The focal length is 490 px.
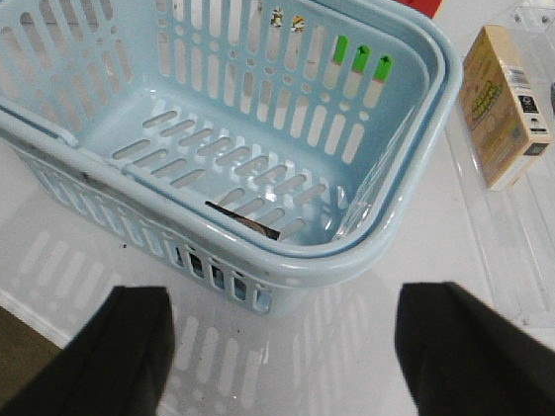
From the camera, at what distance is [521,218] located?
49.7 cm

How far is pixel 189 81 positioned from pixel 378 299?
0.282 metres

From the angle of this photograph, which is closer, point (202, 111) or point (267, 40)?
point (267, 40)

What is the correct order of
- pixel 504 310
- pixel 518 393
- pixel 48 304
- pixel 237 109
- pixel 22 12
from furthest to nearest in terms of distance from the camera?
pixel 237 109, pixel 504 310, pixel 48 304, pixel 22 12, pixel 518 393

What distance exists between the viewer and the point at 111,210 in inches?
14.90

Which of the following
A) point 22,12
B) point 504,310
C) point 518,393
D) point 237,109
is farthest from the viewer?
point 237,109

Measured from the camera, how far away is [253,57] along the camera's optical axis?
42.7cm

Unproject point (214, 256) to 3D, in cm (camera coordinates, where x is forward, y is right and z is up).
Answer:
(25.9, -3.4, -2.6)

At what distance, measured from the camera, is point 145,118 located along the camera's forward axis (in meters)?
0.498

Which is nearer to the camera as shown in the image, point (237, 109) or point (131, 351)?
point (131, 351)

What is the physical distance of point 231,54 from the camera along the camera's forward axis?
442 mm

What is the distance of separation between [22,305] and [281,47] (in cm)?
30.0

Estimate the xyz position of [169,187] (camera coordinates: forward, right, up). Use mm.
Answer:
(256, -57, 11)

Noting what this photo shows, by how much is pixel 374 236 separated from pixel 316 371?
0.190m

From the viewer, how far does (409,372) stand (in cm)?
10.7

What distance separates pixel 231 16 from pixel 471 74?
0.922 ft

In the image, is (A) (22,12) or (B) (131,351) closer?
(B) (131,351)

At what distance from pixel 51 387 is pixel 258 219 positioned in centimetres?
37.1

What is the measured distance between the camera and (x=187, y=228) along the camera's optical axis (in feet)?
0.821

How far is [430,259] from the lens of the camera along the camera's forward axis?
1.517 ft

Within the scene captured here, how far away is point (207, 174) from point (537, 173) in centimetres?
35.2

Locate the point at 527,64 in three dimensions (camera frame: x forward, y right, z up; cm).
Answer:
(49.3, 25.3, 14.5)

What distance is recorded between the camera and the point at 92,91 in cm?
45.0
